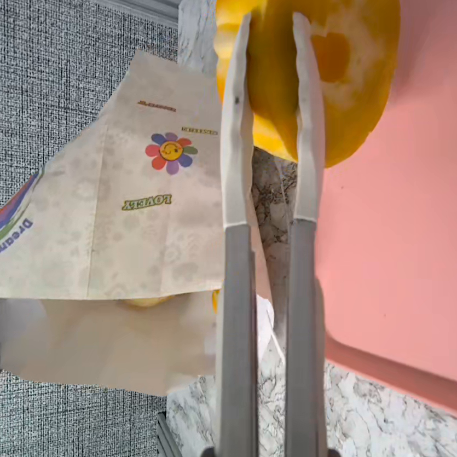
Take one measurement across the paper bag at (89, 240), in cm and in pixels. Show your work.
Physical size ≈ 22.8 cm
Endpoints: (76, 383), (102, 109)
Size in pixels = √((102 - 76)² + (383 - 109)²) = 275 px
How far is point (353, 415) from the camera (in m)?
0.249
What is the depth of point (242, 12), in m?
0.128
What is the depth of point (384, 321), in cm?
22.1
